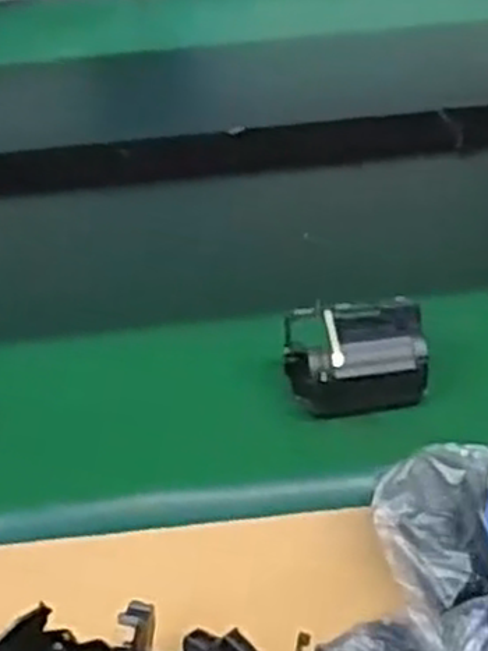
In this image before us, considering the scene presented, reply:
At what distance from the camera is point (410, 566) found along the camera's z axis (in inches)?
15.87

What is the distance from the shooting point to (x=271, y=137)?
743 mm

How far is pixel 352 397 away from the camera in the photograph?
52.0 cm

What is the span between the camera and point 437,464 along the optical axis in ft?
1.430

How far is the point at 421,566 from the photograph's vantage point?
0.402 meters

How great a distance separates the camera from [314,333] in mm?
520

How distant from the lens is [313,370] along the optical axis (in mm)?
512

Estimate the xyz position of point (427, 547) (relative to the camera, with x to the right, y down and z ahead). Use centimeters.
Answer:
(7.3, 8.8, 40.7)

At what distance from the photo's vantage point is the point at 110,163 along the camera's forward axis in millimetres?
737

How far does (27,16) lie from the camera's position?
997mm
